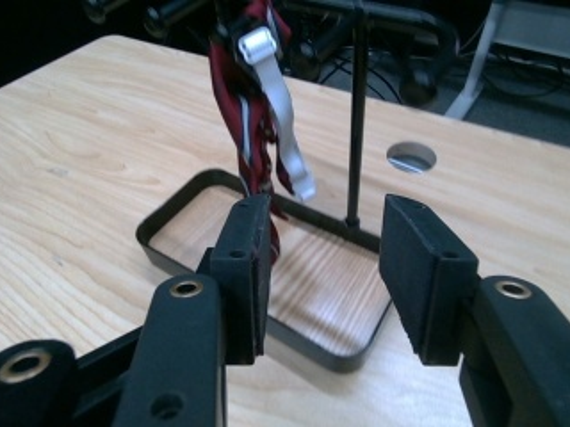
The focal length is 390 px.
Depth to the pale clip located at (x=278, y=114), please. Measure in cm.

19.6 cm.

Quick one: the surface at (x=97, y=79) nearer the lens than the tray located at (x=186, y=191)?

No.

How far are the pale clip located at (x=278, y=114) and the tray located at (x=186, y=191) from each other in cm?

17.2 cm.

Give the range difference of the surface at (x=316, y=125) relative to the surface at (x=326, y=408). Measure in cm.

20.1 cm.

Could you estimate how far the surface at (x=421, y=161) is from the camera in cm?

39.3 cm.

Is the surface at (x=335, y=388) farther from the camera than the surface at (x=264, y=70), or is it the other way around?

The surface at (x=335, y=388).

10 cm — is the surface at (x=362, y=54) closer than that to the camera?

No.

